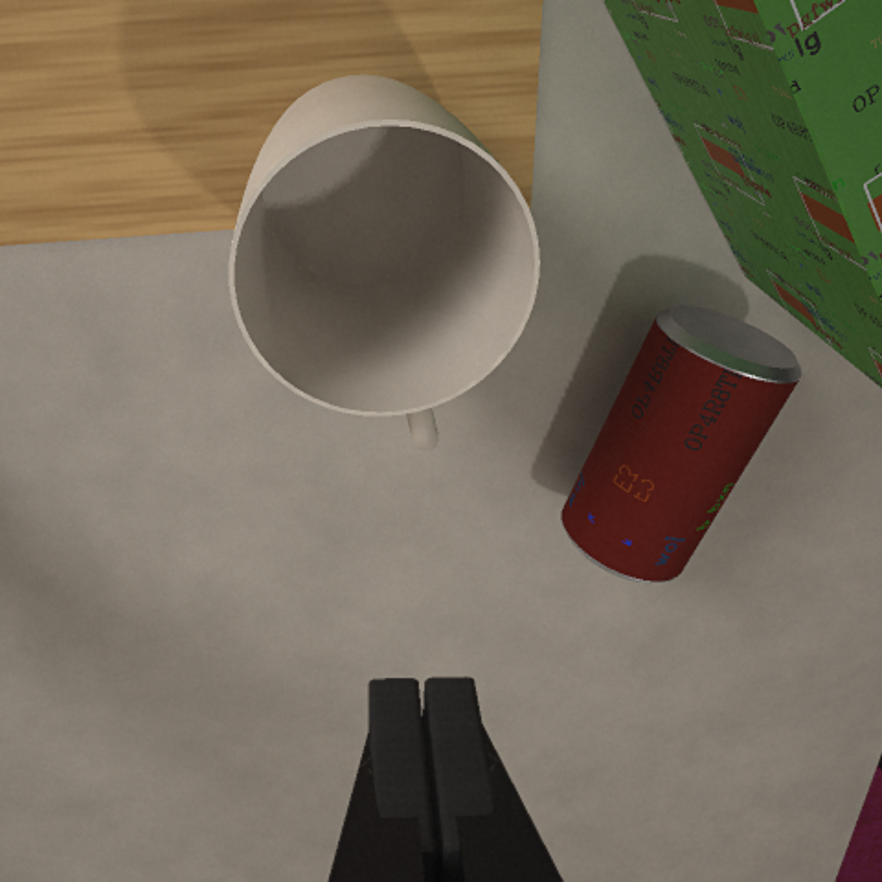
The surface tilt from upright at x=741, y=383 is 78 deg.
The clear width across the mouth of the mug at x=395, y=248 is 9.3 centimeters.
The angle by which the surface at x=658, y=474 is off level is 33 deg.
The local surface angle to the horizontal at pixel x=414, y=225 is 0 deg.
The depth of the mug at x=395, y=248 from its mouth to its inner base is 10.2 centimeters.
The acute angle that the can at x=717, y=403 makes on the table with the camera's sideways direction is 72 deg.
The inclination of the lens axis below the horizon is 56 deg.
